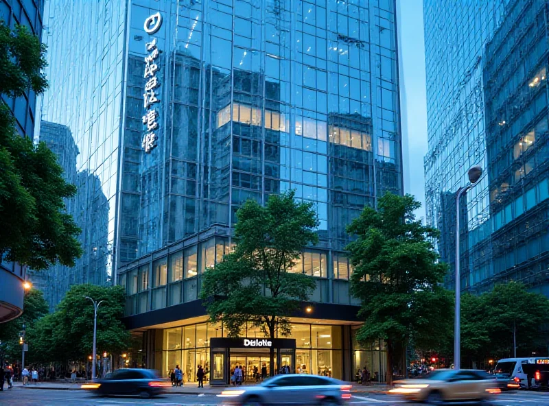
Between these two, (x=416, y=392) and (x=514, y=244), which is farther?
(x=514, y=244)

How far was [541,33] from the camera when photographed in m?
71.6

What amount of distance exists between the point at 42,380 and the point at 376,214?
51.6m

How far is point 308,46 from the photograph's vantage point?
79.5m

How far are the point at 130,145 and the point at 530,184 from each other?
47452mm

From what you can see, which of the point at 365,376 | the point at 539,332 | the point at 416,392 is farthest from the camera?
the point at 539,332

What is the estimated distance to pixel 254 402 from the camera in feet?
71.4

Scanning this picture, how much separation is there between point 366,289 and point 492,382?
25.4 m

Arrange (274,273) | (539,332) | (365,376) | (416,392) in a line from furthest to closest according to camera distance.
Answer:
(539,332) > (365,376) > (274,273) > (416,392)

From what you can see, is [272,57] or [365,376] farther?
[272,57]

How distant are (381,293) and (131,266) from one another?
29.2m

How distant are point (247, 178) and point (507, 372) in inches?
1338

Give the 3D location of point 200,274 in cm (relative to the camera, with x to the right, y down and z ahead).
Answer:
(-618, 595, 5278)

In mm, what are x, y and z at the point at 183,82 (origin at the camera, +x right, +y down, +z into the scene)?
(-10662, -14122, 74625)

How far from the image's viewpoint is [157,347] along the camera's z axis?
63125 millimetres

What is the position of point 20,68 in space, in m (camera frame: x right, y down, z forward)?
(-7.44, -3.93, 18.62)

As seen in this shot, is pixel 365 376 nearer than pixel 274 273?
No

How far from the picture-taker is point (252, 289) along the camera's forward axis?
4459cm

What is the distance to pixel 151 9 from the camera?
259 ft

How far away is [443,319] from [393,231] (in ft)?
24.8

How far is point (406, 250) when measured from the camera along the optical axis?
4550cm

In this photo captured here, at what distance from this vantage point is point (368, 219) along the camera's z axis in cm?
5047

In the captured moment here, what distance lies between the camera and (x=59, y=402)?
2836cm
